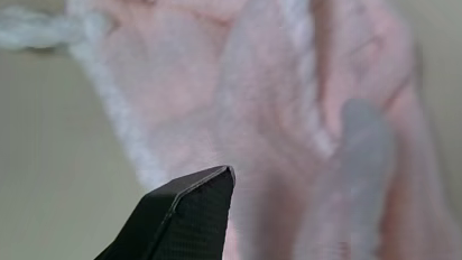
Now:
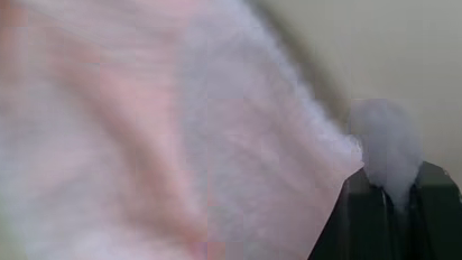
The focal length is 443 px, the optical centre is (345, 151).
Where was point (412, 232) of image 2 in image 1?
on the gripper
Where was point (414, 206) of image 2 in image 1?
on the gripper
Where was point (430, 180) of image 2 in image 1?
on the gripper
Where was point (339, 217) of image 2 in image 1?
on the gripper
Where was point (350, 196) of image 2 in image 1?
on the gripper
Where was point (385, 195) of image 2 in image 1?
on the gripper
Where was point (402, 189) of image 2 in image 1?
moved
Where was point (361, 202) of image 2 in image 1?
on the gripper
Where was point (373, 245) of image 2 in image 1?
on the gripper
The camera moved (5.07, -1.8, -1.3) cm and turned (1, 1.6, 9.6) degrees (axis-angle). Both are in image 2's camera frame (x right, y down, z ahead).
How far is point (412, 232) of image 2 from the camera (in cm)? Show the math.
In image 1: it moves with the camera, so can't triangulate
Estimated depth ≈ 7.3 cm
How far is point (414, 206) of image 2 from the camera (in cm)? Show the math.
In image 1: it moves with the camera, so can't triangulate
Estimated depth ≈ 7.4 cm
